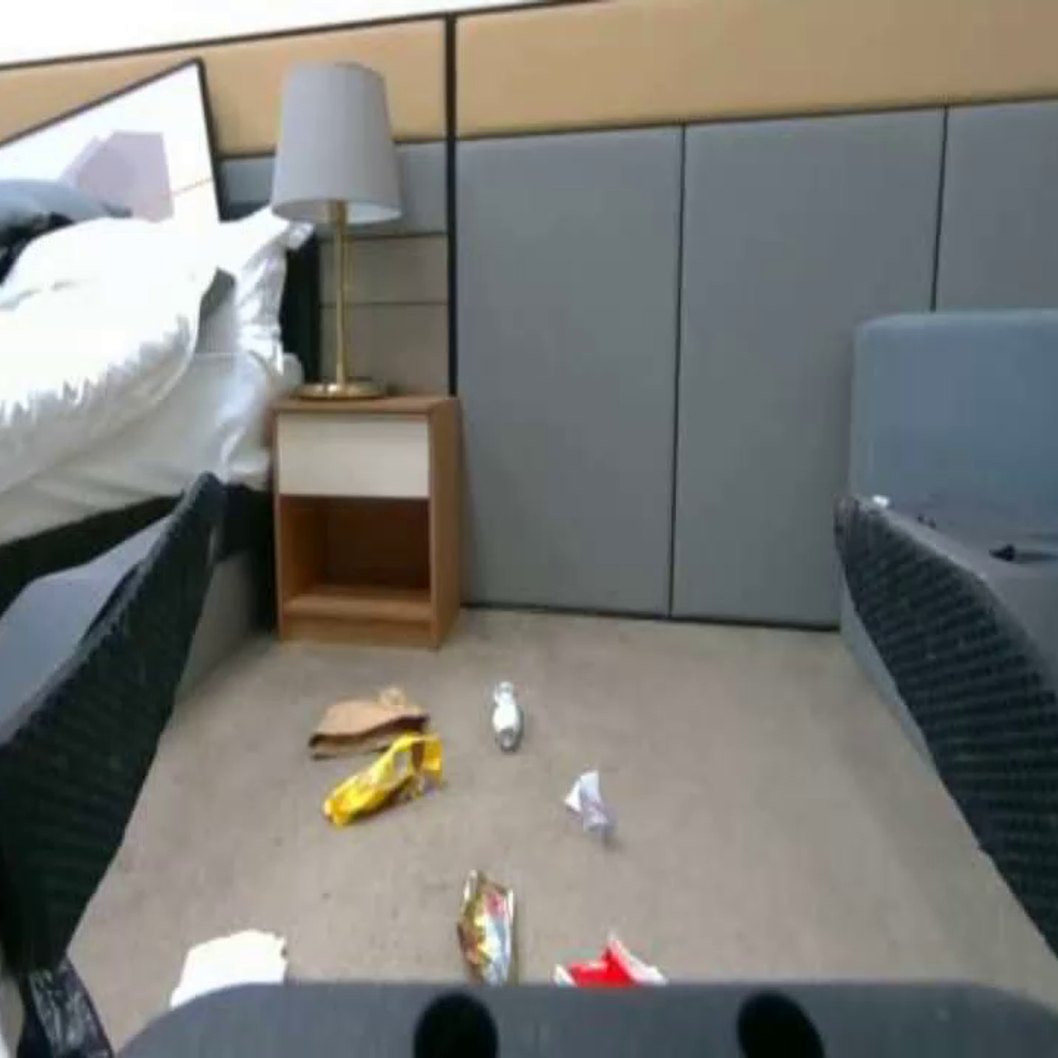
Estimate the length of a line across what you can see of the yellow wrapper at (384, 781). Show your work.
True span ≈ 19.1 cm
Edges: (326, 817), (441, 746)
Apparent span = √((441 - 326)² + (817 - 746)²) = 135 px
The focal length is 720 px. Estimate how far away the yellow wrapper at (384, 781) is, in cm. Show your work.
Depth = focal length × true span / apparent span = 720 × 19.1 / 135 = 101.9 cm
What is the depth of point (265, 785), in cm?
112.6
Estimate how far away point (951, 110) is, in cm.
153.9
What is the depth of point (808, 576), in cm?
174.3
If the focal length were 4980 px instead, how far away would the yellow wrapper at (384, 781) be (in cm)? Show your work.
Depth = focal length × true span / apparent span = 4980 × 19.1 / 135 = 704.6 cm
